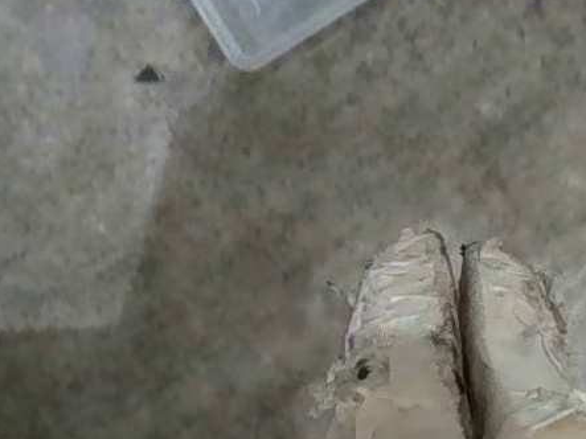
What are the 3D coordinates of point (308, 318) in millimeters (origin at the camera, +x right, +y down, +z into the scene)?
(11, 60, 514)

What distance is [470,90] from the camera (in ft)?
1.587

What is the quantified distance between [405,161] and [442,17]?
82 millimetres

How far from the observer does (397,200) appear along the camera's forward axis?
49.7 cm

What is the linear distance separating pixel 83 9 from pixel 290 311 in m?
0.209

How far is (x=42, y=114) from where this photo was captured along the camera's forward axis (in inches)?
20.74

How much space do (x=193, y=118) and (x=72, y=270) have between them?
0.120 m

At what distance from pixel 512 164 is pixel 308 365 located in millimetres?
171

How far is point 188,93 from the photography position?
511 millimetres

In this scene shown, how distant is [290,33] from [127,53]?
9.6cm

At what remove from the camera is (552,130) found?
47.8 centimetres

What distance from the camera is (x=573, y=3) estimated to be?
470 millimetres

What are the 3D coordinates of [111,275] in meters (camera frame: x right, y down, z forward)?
(-0.108, 0.036, 0.532)

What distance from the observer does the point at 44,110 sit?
0.526m

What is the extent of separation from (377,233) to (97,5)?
0.672 ft

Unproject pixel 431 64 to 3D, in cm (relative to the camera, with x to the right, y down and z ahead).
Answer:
(7.9, -8.6, 48.6)

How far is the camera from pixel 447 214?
493 mm

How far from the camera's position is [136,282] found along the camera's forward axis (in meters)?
0.529
